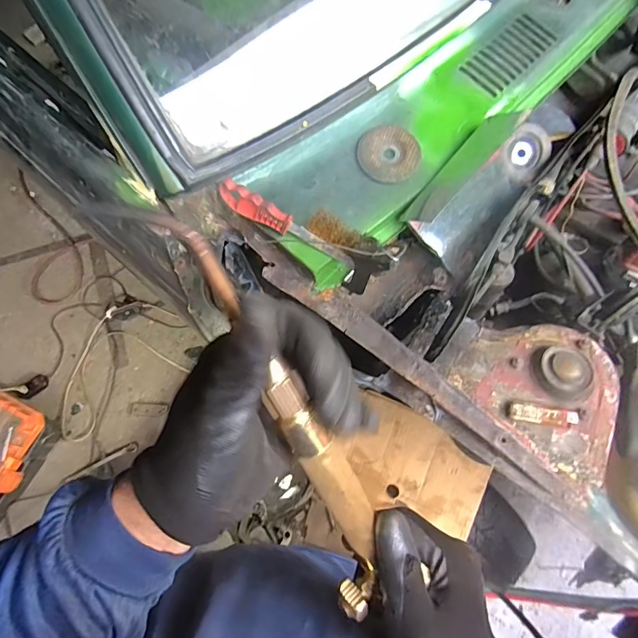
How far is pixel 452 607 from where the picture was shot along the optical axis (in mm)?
280

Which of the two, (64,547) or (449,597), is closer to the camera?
(64,547)

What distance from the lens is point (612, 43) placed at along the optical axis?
75.3 cm

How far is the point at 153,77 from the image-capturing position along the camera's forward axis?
1.612ft

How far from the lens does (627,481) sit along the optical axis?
1.720 feet

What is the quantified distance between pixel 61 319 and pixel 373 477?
4.446ft

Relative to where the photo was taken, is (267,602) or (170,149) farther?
(170,149)

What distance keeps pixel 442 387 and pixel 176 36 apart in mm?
518

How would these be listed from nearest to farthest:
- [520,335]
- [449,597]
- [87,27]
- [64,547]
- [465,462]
[64,547], [449,597], [87,27], [520,335], [465,462]

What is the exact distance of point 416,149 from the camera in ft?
1.829

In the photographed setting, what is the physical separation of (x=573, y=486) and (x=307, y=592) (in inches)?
13.69

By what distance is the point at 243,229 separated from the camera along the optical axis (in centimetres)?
56.6

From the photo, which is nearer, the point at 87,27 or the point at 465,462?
the point at 87,27

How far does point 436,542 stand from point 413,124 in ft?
1.663

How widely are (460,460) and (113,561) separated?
0.664 metres

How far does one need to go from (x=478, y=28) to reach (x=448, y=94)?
120 millimetres

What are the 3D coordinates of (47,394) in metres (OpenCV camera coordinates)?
(-0.944, 0.264, 1.470)

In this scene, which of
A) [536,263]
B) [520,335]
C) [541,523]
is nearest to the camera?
[520,335]

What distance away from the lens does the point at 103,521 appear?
240mm

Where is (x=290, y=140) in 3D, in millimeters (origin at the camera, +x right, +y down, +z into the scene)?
(-37, -232, 548)

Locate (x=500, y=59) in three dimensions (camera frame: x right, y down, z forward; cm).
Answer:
(26.2, -37.5, 61.0)

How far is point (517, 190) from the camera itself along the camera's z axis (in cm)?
66.2

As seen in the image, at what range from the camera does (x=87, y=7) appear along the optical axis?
18.34 inches
